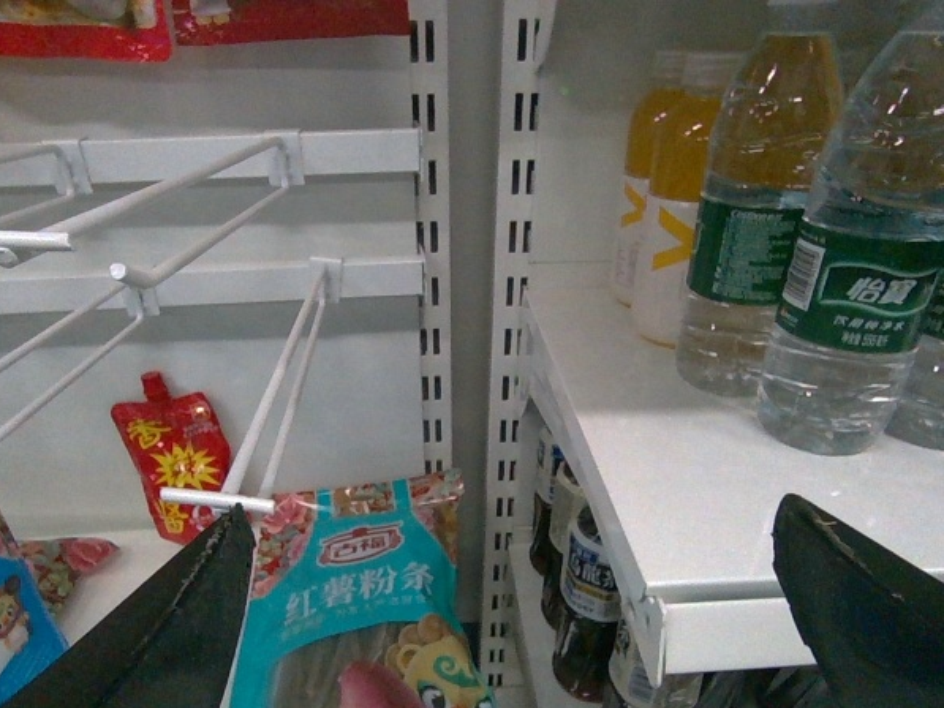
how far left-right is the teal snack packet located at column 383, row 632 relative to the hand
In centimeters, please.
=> 6.0 centimeters left.
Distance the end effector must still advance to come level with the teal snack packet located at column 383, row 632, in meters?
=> About 0.241 meters.
